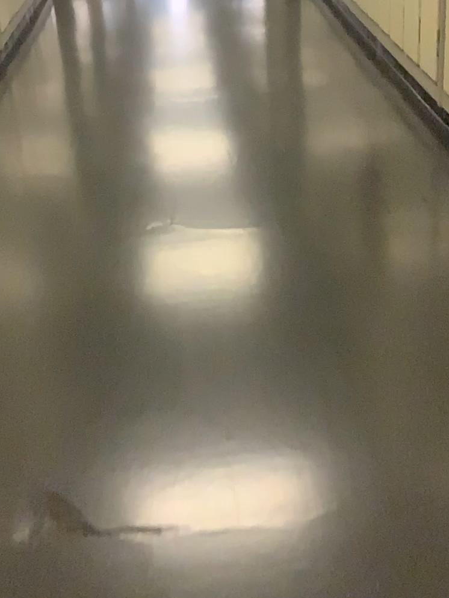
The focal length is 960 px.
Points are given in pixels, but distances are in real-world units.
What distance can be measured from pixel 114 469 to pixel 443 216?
1.70m

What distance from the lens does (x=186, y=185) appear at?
392 centimetres

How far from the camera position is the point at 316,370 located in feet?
8.76

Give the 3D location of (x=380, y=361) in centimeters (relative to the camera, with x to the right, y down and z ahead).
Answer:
(43, 17, 268)

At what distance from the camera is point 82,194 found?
3916 millimetres

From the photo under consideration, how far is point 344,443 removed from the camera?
238 cm

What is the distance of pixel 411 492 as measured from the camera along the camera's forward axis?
7.23 ft

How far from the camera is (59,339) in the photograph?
2.91 m

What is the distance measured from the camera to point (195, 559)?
2062 millimetres

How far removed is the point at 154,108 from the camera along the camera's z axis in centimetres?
488

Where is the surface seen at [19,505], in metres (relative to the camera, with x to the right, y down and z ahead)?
(-0.47, 0.47, 2.26)

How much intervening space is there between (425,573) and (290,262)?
1439 millimetres

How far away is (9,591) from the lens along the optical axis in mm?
2023

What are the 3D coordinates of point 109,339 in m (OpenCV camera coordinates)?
(-0.34, 0.12, 2.89)
